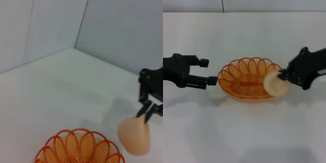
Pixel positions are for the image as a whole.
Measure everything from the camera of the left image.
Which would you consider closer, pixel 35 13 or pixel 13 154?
pixel 13 154

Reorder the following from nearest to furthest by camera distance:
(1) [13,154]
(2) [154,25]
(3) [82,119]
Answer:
1. (1) [13,154]
2. (3) [82,119]
3. (2) [154,25]

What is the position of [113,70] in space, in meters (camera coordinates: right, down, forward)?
(0.137, -0.048, 0.878)

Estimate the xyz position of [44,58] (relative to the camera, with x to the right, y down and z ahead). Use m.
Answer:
(-0.136, -0.086, 0.761)

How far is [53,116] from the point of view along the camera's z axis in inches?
18.66

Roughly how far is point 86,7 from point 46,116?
0.611 m

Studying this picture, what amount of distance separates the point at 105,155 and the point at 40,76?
33.6 centimetres

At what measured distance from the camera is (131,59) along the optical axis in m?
0.916

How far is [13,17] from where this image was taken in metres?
0.524

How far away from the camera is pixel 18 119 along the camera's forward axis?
16.97 inches

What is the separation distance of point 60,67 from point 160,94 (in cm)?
43.3

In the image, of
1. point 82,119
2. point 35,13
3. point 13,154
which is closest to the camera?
point 13,154

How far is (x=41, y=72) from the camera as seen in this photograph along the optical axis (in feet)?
2.154

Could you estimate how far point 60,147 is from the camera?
359 mm

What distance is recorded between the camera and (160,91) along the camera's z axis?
356mm

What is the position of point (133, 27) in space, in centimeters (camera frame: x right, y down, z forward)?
(21.6, -22.6, 87.2)

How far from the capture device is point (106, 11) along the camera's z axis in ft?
2.926

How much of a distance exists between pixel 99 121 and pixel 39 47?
0.340 metres

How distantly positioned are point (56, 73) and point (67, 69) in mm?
61

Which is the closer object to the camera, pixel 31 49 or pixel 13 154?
pixel 13 154

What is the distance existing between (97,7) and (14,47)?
0.471 m

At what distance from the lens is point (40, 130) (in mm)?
423

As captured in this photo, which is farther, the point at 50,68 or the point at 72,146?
the point at 50,68
